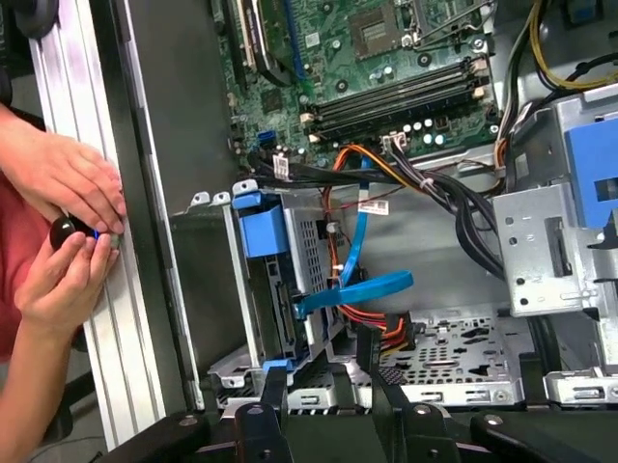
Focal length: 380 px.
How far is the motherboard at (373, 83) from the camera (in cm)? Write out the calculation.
Actual size ≈ 25.3 cm
Opposite edges: (226, 83), (491, 83)
Apparent size = 491 − 226 = 265 px
Depth = focal length × actual size / apparent size = 380 × 25.3 / 265 = 36.3 cm
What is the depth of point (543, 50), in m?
0.310
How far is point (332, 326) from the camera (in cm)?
29.3
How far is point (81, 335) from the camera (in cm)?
55.6
